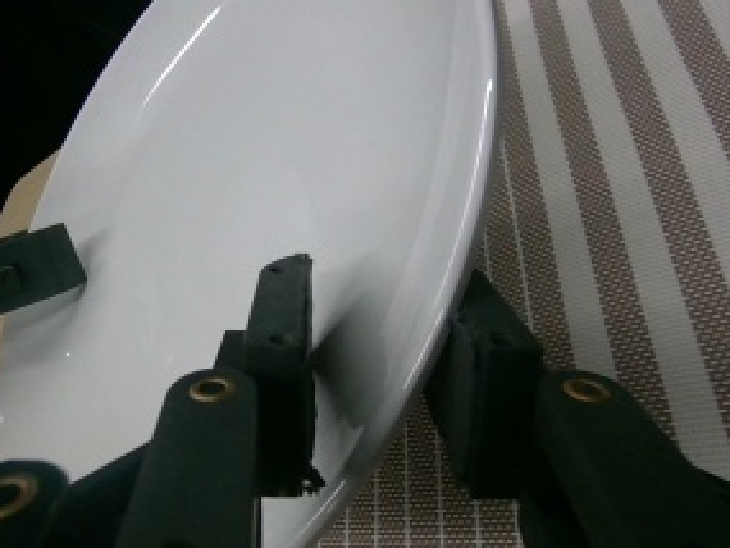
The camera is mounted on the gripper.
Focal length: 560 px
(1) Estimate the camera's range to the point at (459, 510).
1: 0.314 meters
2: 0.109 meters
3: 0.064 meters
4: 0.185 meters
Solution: 4
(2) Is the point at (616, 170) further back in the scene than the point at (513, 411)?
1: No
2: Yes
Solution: 2
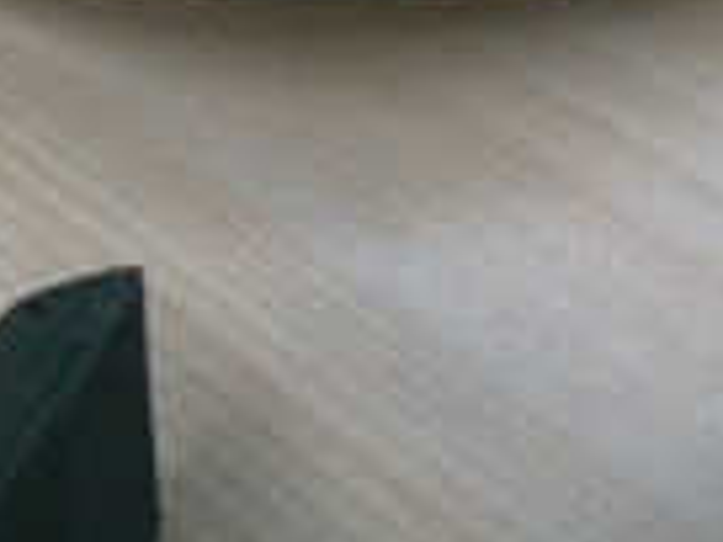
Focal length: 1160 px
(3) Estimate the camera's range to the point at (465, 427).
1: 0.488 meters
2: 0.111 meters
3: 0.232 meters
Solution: 2
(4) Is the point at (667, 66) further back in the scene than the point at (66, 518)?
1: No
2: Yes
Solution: 2
